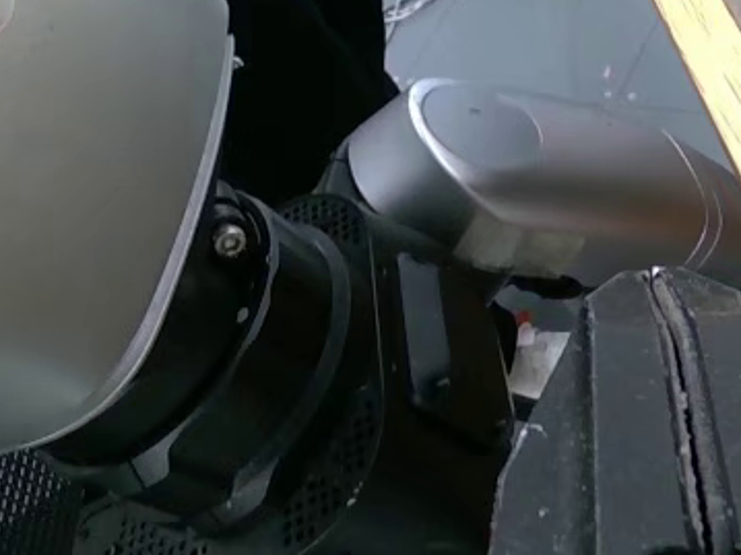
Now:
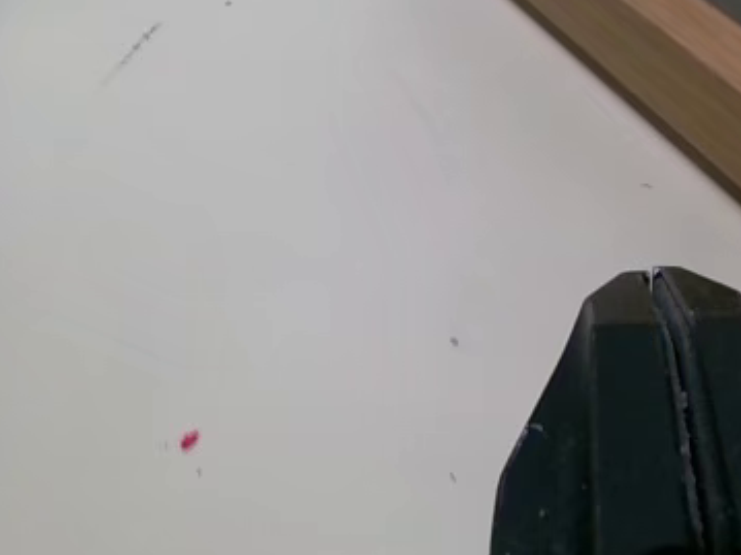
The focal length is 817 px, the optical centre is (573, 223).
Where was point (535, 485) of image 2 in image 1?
on the gripper
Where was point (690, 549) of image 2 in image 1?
on the gripper
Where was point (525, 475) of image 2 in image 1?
on the gripper
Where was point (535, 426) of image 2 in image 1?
on the gripper
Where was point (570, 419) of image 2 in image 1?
on the gripper
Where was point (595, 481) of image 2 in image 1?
on the gripper
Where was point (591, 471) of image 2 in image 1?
on the gripper
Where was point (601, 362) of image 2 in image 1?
on the gripper
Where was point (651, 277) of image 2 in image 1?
on the gripper
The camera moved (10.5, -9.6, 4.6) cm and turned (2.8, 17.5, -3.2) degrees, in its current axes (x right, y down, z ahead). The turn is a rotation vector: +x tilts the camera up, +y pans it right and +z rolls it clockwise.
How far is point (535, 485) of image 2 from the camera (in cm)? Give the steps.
In image 1: it moves with the camera, so can't triangulate
Depth ~ 6.6 cm
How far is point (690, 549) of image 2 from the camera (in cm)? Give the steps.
In image 1: it moves with the camera, so can't triangulate
Depth ~ 5.9 cm
